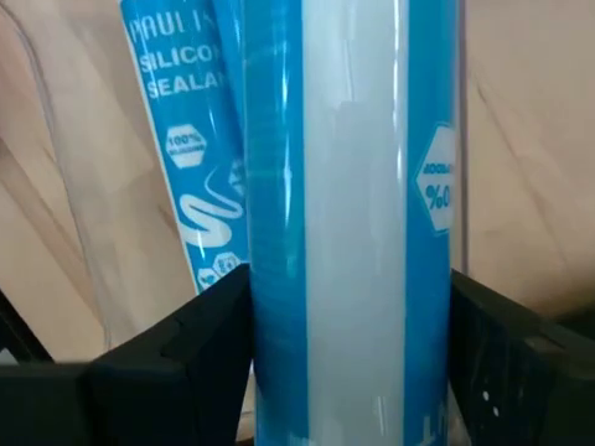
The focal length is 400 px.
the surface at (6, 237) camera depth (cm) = 31
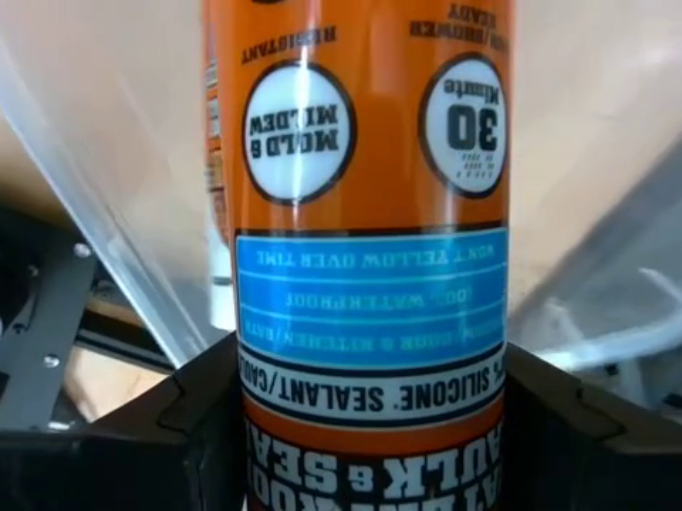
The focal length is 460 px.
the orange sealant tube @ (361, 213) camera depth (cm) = 6
